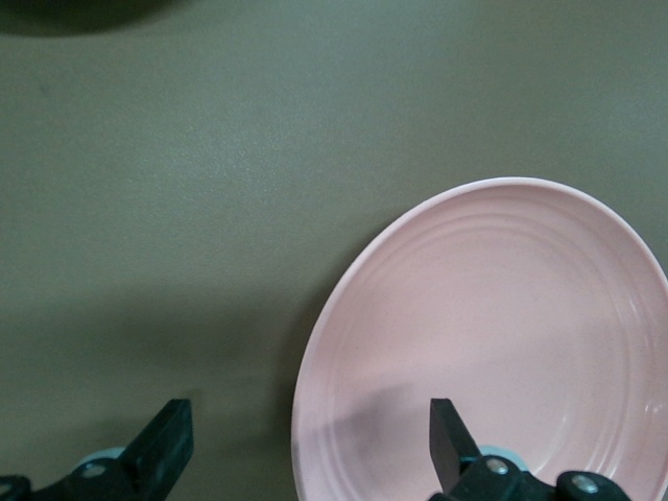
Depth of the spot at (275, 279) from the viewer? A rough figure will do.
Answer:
0.17 m
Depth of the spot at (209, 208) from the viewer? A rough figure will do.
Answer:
0.16 m
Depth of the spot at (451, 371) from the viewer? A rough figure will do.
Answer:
0.19 m
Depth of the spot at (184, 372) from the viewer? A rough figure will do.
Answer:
0.16 m
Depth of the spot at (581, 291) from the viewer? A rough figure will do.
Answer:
0.21 m
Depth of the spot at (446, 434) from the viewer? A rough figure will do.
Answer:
0.12 m
